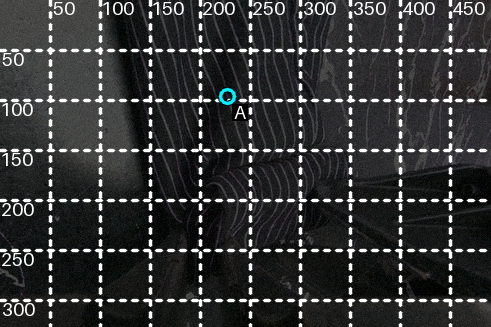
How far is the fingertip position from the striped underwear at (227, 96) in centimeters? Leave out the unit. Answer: 6.0
